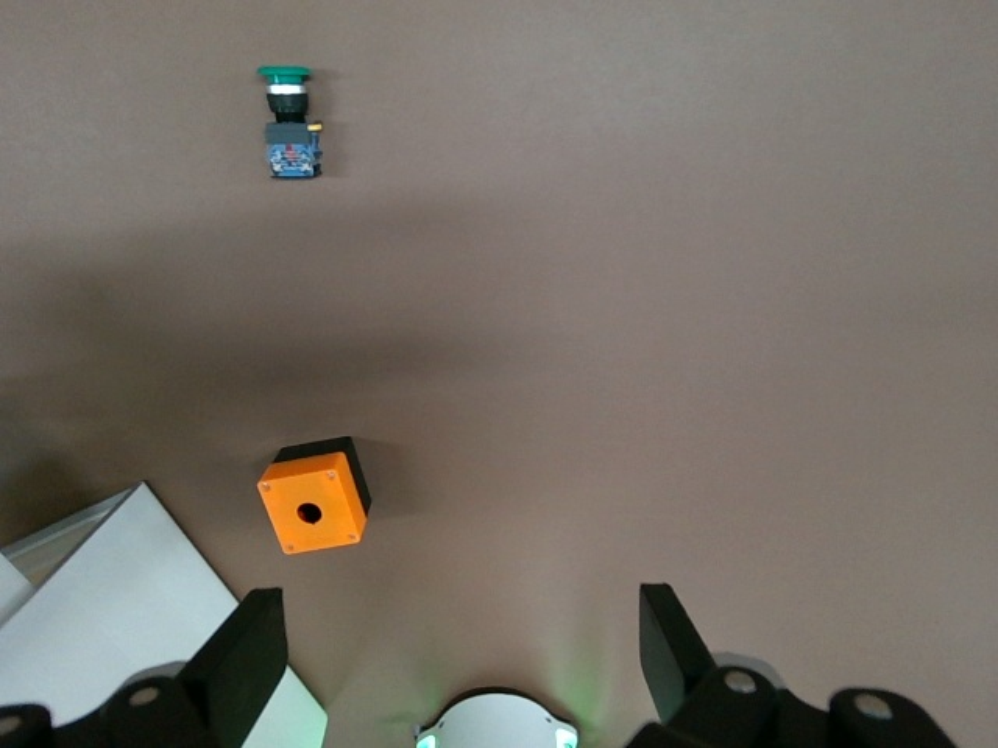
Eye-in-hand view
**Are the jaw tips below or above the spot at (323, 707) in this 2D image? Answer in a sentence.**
In the 2D image, the jaw tips are above the spot at (323, 707).

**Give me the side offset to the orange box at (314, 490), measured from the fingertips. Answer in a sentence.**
The lateral move that lines the hand up with the orange box is 15.1 cm left.

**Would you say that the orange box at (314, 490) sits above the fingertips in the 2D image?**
Yes.

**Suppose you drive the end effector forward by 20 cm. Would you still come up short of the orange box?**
yes

